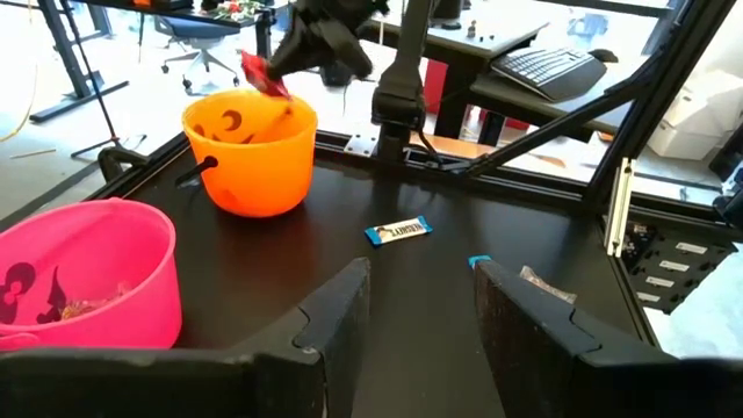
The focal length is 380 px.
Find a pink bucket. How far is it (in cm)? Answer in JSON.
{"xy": [88, 250], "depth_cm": 37.4}
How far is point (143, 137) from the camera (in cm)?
231.6
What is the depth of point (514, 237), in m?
0.565
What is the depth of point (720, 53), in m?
2.467
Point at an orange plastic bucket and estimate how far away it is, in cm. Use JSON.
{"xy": [251, 129], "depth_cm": 58.6}
